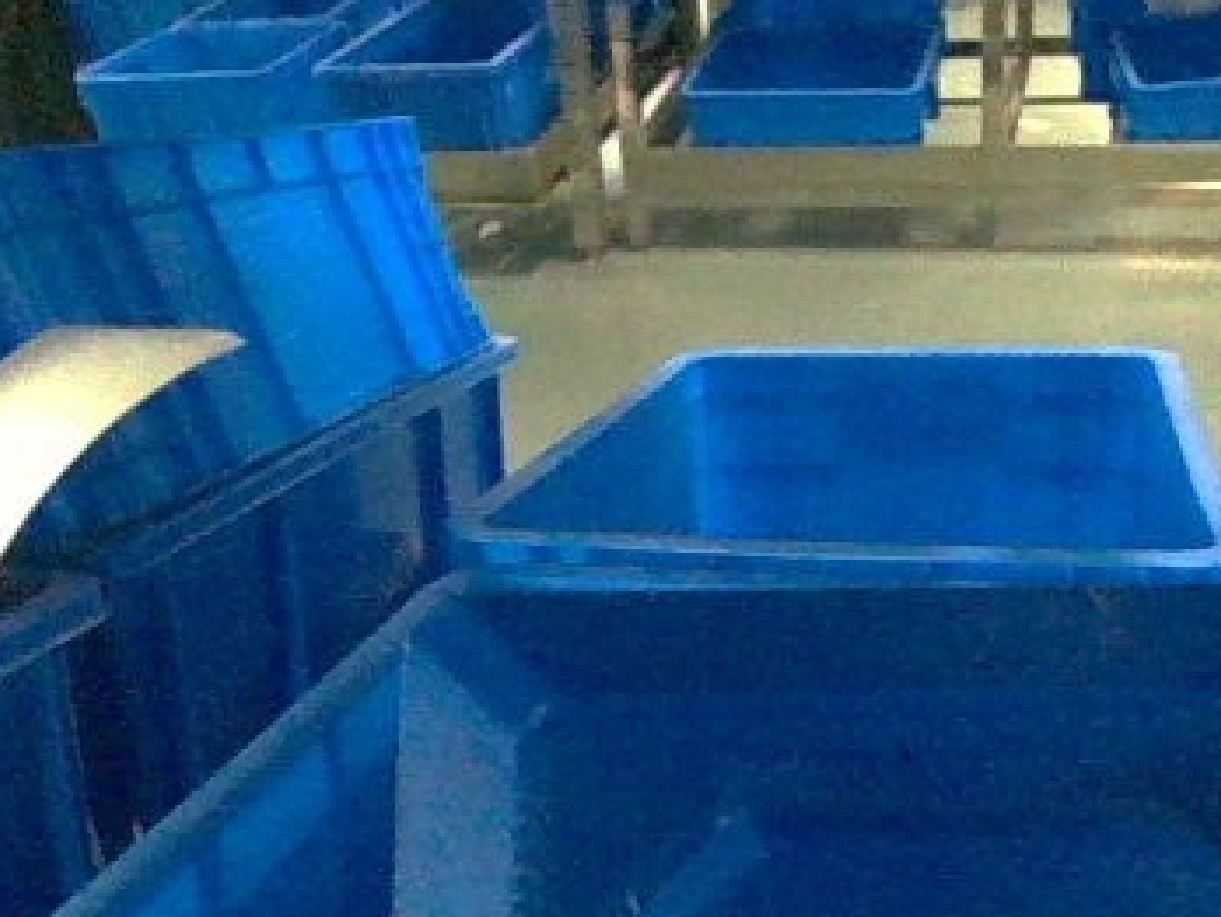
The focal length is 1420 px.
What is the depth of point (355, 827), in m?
0.443
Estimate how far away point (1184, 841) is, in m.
0.064
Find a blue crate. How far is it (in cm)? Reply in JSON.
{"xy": [760, 463], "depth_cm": 97.1}
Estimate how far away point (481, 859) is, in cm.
6.3
